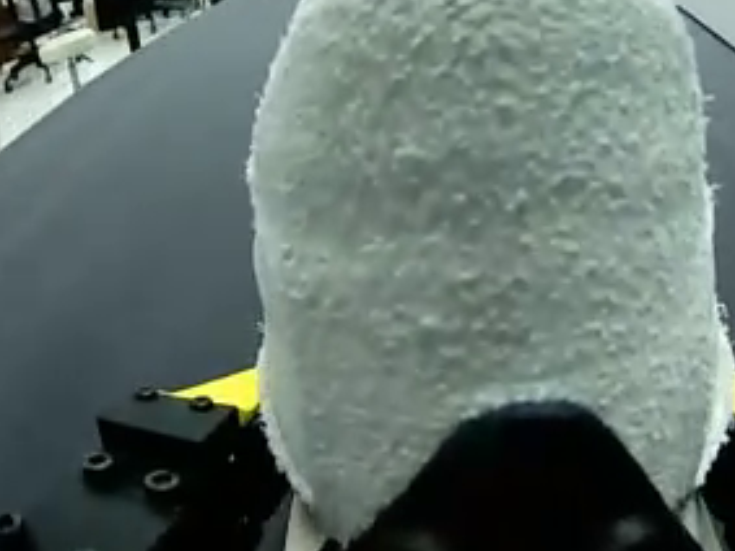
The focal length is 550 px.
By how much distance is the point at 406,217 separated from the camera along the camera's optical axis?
6.3 cm

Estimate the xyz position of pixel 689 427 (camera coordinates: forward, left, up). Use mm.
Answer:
(63, -41, -23)

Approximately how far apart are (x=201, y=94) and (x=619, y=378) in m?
0.44

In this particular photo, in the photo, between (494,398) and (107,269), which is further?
(107,269)

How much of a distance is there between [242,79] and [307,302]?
0.43 metres

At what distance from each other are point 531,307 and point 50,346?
0.751 feet

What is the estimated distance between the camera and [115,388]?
0.20 m

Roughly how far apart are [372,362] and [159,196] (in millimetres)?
275

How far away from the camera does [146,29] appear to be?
12.880 ft

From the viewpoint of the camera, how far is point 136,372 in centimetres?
20.3

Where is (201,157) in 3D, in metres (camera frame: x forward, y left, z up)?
(0.338, 0.110, 0.071)

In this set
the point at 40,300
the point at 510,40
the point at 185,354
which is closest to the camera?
the point at 510,40

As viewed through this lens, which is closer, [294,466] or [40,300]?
[294,466]

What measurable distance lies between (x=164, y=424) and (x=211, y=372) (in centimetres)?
12.2

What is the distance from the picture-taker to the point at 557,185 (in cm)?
5.9

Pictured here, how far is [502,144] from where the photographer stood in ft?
0.20

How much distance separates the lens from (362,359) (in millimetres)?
68

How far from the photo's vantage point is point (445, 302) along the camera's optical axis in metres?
0.06

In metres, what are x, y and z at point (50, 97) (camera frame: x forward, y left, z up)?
(2.858, 2.030, 0.945)

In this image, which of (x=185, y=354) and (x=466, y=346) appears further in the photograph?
(x=185, y=354)

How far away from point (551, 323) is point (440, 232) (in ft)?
0.06

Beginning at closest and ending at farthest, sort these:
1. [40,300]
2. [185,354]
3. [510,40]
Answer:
[510,40]
[185,354]
[40,300]

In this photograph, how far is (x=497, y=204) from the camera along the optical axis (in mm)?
61
